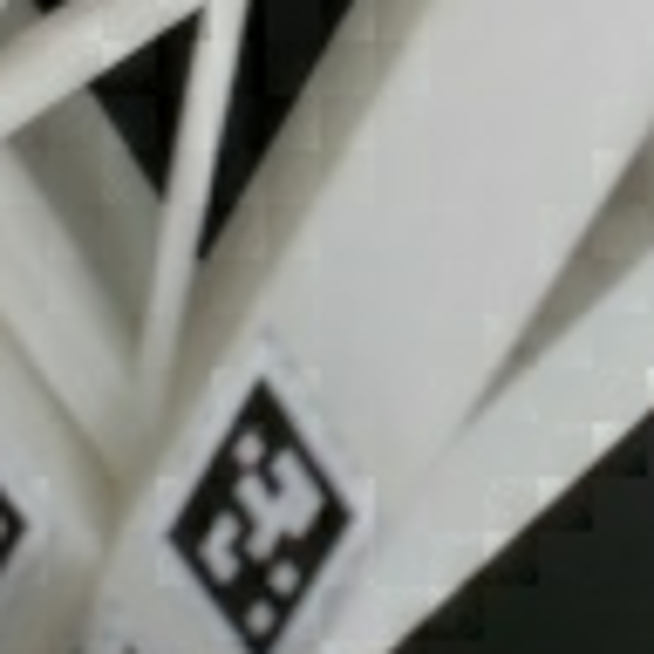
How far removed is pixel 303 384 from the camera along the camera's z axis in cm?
15.4

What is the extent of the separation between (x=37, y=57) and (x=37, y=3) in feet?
0.290

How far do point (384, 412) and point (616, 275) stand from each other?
0.099 m

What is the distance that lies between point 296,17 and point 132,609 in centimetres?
10.3

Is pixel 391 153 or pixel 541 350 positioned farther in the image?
pixel 541 350

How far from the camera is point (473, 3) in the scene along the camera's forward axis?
14.4cm

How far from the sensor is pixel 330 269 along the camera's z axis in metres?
0.151

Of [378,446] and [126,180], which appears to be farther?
[126,180]

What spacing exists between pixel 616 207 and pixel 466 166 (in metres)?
0.108

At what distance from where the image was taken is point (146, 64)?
0.236m

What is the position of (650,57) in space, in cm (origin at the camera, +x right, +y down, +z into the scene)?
(4.5, -2.1, 15.0)

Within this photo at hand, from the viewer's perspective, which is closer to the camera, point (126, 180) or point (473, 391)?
point (473, 391)

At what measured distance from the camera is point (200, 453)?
155mm

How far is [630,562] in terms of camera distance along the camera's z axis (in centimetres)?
28.1

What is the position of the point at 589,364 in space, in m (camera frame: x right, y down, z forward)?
(0.058, 0.005, 0.239)

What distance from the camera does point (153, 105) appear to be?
0.782 feet

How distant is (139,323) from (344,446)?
0.119 ft

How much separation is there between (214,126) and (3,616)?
5.1cm

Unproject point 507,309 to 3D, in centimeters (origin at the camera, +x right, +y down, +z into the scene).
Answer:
(2.6, -0.1, 15.5)

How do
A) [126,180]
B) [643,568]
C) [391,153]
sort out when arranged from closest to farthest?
[391,153], [126,180], [643,568]

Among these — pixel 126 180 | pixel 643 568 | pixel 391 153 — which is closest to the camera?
pixel 391 153

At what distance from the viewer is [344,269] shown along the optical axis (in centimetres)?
15.1

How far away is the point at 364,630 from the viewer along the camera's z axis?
0.249 meters
